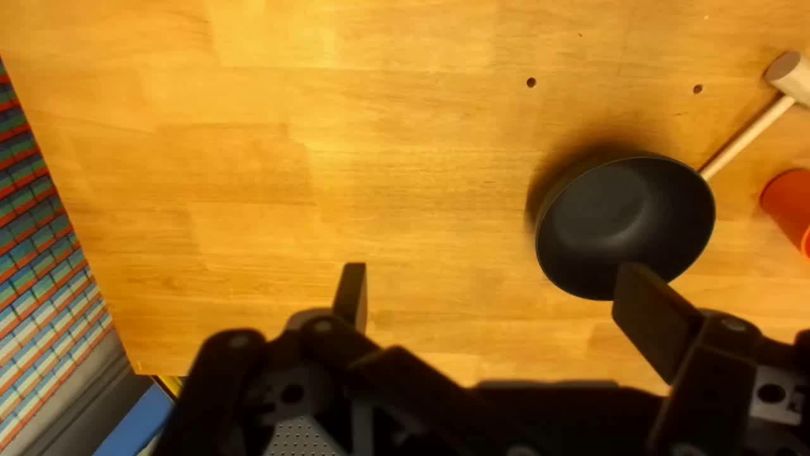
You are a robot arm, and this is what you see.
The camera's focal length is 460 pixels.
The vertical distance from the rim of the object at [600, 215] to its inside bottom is 5.9 centimeters.
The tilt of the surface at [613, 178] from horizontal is 0°.
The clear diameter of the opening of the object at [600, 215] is 16.3 centimeters.
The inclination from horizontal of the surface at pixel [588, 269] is 63°.
